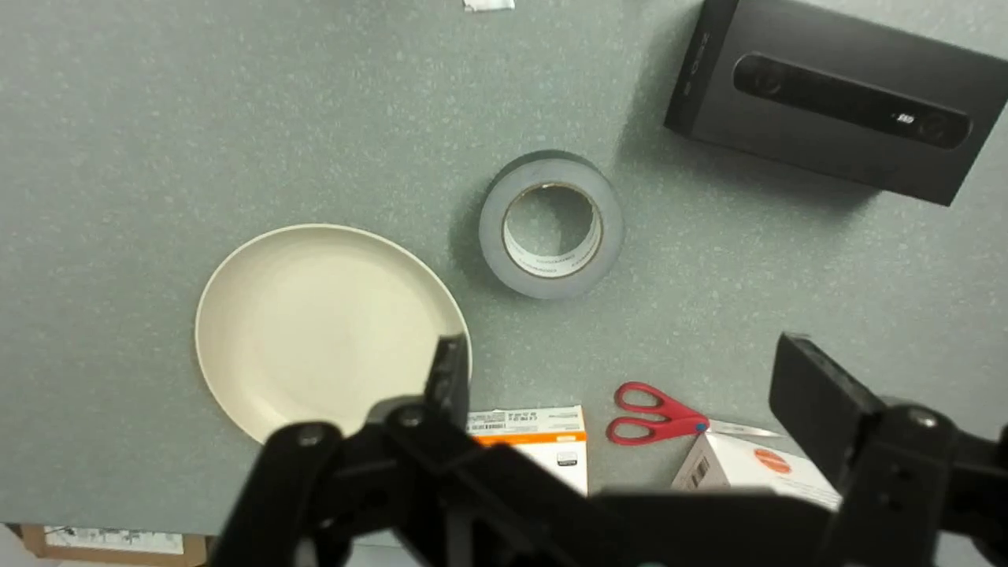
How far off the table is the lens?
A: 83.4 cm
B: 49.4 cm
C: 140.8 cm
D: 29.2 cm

B

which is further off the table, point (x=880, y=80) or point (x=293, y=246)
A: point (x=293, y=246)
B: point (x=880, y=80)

B

